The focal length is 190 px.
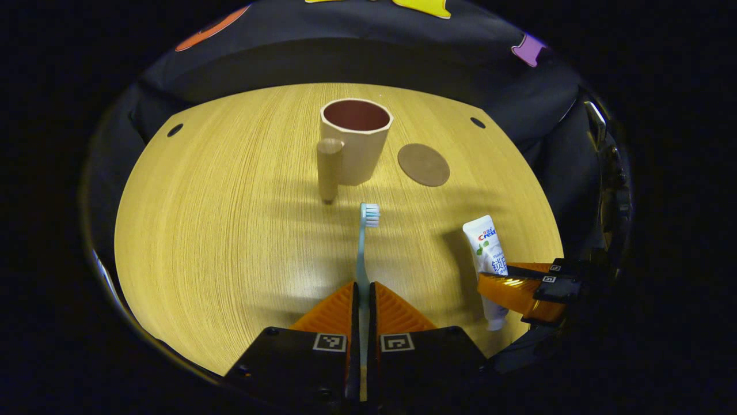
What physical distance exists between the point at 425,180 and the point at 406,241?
0.115 meters

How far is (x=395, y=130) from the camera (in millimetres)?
317

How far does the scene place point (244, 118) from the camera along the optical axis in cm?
27.7

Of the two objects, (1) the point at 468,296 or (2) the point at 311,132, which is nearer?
(1) the point at 468,296

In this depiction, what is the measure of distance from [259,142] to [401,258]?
0.990 feet

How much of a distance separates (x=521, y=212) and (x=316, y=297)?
1.357 feet

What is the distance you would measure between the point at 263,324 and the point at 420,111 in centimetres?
53.6

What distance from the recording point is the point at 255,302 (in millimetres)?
158

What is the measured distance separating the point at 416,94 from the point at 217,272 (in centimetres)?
62.4

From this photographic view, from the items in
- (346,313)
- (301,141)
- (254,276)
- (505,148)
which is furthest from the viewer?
(505,148)

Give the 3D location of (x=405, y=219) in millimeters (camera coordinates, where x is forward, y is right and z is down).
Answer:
(236, 50, 11)

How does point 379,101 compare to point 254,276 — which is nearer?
point 254,276

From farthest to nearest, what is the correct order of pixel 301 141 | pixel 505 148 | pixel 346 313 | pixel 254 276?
pixel 505 148, pixel 301 141, pixel 254 276, pixel 346 313

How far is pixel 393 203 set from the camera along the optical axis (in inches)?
9.58

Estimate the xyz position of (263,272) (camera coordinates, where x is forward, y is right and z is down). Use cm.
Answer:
(17.6, -11.7, 7.9)

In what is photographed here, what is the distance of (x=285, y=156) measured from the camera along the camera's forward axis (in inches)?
9.86

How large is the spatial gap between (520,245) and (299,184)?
0.395 metres

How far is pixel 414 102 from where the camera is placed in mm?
389

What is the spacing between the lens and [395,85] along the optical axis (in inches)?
16.02

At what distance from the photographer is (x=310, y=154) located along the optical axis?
255mm

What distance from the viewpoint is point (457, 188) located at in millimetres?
280

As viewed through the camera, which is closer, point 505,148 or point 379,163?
point 379,163

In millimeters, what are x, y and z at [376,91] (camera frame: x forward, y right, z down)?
(383, 25, -356)
